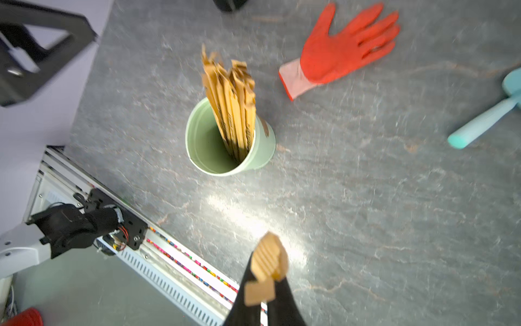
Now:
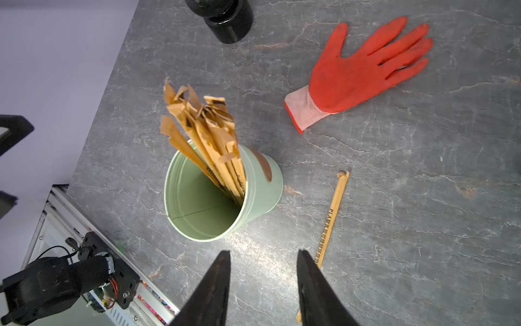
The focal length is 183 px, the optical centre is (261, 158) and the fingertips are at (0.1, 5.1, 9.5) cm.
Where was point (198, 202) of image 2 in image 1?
[208, 152]
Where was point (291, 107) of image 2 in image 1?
[284, 78]
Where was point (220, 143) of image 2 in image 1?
[241, 96]
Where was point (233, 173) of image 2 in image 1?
[244, 123]
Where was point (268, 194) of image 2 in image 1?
[265, 148]
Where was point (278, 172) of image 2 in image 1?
[272, 132]
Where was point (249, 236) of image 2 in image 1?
[246, 186]
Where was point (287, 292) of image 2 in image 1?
[276, 226]
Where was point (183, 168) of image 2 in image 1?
[199, 121]
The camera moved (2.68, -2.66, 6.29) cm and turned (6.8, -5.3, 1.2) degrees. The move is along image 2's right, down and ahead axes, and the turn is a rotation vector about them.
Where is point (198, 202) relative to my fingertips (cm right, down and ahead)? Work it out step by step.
In image 1: (208, 152)
Lens distortion: small
With the camera's turn undone = (208, 152) rotated by (-6.8, 5.3, -1.2) degrees = (226, 175)
Parallax in x = 226 - 198 = 28 px
Pixels from centre = 226 - 261 = -35 px
Depth = (focal length * move right - pixels from centre * move ahead) / parallax = (183 * 2.68 - (-35) * 6.29) / 28 = (490.44 - (-220.15)) / 28 = 710.59 / 28 = 25.4 cm
Right of the camera: about -8.8 cm
Down from the camera: about 5.7 cm
From the fingertips = (right, down, depth) - fingertips = (-8.8, 5.7, 25.4) - (0.1, 5.1, 9.5) = (-8.9, 0.6, 15.9) cm
Would the fingertips close on that exact spot? no
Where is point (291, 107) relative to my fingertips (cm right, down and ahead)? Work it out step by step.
In image 1: (284, 78)
Lens distortion: small
With the camera's turn undone = (284, 78) rotated by (-6.8, 5.3, -1.2) degrees = (299, 101)
Parallax in x = 299 - 291 = 8 px, too small to triangulate
Depth by eye: about 31.6 cm
Right of the camera: about 5.1 cm
Down from the camera: about -8.1 cm
From the fingertips = (right, down, depth) - fingertips = (5.1, -8.1, 31.6) - (0.1, 5.1, 9.5) = (5.0, -13.2, 22.1) cm
Would the fingertips close on that exact spot? no
